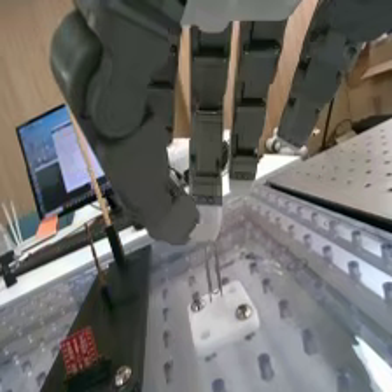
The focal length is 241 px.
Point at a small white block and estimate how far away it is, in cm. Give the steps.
Position in the image: (219, 319)
Edges: (192, 333), (251, 303)
Span in pixels = √((251 - 192)² + (333 - 303)²) = 66 px
Actual span ≈ 3.9 cm
Depth = focal length · actual span / span in pixels = 241 · 3.9 / 66 = 14.2 cm
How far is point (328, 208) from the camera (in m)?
0.247
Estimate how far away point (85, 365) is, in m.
0.146
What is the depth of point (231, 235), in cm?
26.1
